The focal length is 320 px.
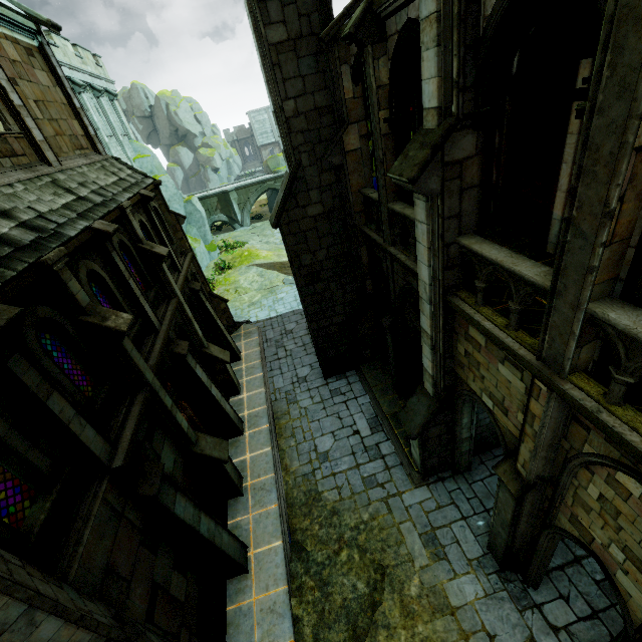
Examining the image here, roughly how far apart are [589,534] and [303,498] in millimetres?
7943

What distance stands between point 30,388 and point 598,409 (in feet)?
26.4

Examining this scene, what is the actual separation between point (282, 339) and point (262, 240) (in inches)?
765

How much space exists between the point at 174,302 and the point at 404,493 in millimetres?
10316

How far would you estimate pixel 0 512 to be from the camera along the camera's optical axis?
17.7ft

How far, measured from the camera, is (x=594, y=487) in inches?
186

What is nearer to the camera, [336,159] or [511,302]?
[511,302]

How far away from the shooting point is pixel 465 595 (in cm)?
796

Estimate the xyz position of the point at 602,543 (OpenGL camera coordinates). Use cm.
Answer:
(429, -339, -489)

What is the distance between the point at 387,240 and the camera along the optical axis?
958 cm

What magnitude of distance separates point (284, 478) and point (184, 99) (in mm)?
70804

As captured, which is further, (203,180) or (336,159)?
(203,180)

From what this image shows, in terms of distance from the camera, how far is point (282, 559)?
9219 mm

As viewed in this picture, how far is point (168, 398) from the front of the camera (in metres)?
8.80

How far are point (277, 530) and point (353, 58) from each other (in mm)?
13929

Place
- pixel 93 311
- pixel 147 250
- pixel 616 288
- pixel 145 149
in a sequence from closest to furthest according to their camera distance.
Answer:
pixel 616 288
pixel 93 311
pixel 147 250
pixel 145 149

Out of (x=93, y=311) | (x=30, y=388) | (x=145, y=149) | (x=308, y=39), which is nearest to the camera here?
(x=30, y=388)

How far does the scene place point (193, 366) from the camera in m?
11.2

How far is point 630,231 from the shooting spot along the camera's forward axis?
343 centimetres

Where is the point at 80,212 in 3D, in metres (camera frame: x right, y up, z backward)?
(-6.31, 2.86, -8.43)

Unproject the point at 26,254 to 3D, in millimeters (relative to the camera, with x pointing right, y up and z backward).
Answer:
(-5431, 1231, -5922)

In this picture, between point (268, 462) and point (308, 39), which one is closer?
point (308, 39)

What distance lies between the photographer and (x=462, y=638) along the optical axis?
7375 mm
